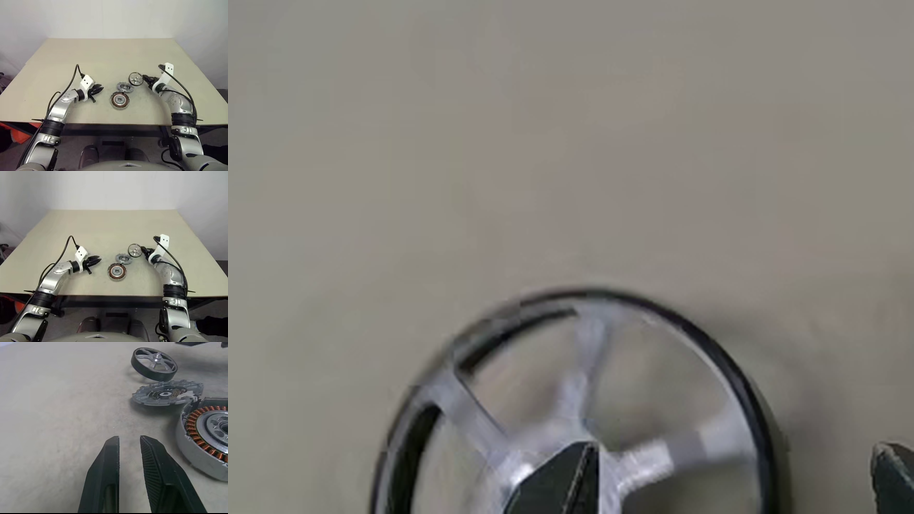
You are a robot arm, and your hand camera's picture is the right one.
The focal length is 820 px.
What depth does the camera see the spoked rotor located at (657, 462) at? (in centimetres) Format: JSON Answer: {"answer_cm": 13.3}
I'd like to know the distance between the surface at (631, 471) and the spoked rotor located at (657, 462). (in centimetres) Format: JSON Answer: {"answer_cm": 0.5}
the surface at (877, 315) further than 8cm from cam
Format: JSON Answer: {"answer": true}
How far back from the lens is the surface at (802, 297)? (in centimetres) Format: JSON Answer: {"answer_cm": 15.9}
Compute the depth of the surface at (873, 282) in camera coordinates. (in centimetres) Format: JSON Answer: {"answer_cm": 15.4}
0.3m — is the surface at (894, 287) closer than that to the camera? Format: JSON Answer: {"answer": true}
